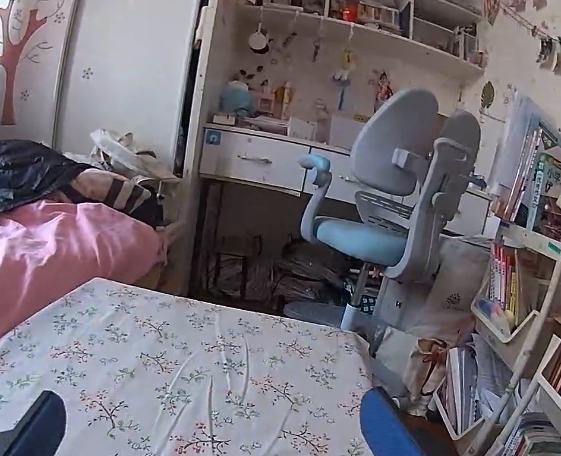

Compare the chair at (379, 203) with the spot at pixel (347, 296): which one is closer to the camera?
The chair at (379, 203).

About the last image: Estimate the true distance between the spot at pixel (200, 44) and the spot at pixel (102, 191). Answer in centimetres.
Approximately 72.4 centimeters.

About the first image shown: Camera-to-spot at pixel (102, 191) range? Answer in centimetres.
Approximately 92.4 centimeters.

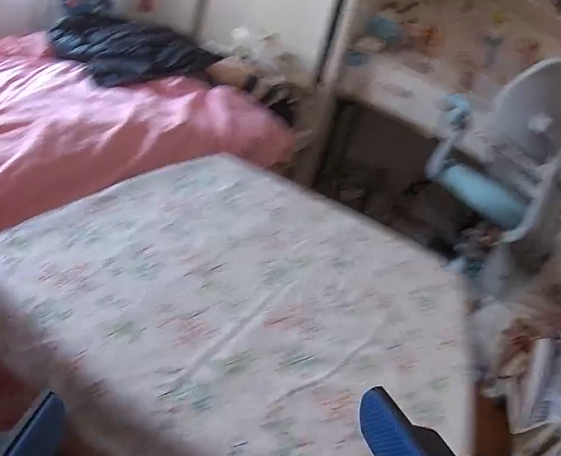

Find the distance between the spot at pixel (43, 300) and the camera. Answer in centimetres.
Approximately 24.8 centimeters.

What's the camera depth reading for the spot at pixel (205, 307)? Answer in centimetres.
Approximately 31.5 centimeters.

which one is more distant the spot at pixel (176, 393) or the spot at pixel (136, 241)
The spot at pixel (136, 241).

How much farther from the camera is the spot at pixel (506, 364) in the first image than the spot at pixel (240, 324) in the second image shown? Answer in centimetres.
48.6 centimeters.

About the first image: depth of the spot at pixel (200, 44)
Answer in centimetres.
Approximately 126.6 centimeters.

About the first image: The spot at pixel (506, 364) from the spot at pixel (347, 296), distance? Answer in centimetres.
Approximately 98.8 centimeters.

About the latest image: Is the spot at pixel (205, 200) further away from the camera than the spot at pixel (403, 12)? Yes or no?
No.

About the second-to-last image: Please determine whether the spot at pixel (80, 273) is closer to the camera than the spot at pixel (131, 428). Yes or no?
No.

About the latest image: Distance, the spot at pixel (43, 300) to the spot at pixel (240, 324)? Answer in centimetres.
Approximately 17.2 centimeters.

